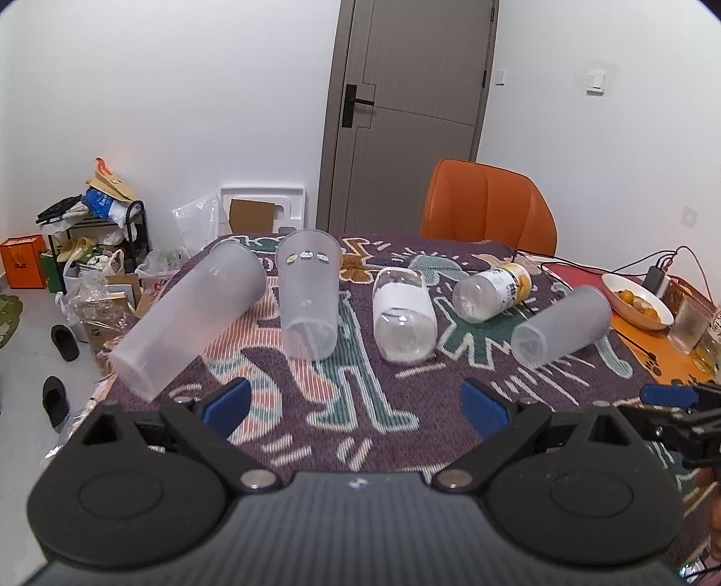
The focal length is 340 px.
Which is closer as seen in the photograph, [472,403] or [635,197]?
[472,403]

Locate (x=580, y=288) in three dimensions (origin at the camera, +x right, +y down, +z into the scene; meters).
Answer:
(0.313, -0.018, 0.398)

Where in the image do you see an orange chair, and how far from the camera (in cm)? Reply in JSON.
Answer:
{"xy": [489, 203], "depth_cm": 94.0}

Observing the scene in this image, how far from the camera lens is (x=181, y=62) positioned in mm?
1205

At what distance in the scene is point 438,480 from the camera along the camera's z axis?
2.34 inches

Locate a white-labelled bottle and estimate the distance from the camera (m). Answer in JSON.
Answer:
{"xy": [403, 315], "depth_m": 0.326}

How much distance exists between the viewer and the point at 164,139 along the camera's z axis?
4.616 ft

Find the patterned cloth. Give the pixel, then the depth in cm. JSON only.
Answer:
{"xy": [360, 405], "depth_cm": 29.4}

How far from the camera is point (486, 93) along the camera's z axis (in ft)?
5.066

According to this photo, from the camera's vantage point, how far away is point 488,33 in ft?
4.418

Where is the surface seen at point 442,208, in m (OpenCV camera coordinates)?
(0.226, -0.247, 0.850)

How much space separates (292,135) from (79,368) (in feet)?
5.074

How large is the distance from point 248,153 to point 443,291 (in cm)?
149.2

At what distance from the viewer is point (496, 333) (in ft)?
1.350

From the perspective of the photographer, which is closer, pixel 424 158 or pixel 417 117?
pixel 417 117

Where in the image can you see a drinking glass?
(689, 324)

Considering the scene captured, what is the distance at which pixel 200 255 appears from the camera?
51.1 cm

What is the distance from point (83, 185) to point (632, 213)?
2596 millimetres

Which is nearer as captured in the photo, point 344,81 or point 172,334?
point 172,334

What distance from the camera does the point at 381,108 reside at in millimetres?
1547

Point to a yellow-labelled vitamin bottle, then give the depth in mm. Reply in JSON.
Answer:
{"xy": [493, 290], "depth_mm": 406}

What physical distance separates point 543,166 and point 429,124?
2.270ft
